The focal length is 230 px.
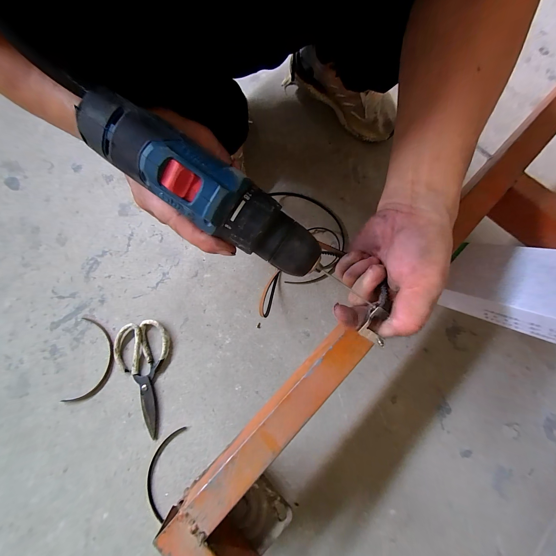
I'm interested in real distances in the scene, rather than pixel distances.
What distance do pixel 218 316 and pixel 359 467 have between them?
0.367m

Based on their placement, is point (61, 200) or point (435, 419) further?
point (61, 200)

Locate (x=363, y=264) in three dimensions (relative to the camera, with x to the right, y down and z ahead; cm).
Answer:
(7.9, -1.2, 21.6)

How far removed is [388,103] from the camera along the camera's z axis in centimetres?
50.4

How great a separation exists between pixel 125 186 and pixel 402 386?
692 mm

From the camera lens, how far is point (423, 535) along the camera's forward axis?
1.269ft

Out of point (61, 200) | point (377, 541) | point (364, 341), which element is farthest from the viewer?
point (61, 200)

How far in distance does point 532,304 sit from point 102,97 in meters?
0.401

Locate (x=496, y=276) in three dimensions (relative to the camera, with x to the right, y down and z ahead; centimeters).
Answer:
(26.7, -0.2, 28.5)

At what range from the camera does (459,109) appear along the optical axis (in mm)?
201

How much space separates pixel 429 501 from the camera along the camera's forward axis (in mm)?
397

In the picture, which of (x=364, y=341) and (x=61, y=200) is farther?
(x=61, y=200)

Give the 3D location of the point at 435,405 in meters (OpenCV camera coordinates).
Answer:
(0.288, 0.232, 0.426)

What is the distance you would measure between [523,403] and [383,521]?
1.071 feet

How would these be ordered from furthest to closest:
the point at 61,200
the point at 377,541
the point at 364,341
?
the point at 61,200, the point at 377,541, the point at 364,341

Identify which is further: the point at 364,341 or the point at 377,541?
the point at 377,541

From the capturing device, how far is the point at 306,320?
17.86 inches

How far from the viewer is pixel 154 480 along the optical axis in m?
0.399

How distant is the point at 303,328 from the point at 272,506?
253 millimetres

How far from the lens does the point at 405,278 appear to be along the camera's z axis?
0.183 meters

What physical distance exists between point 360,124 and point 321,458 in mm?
664

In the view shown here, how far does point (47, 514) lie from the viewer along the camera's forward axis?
0.394 meters

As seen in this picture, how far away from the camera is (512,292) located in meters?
0.258
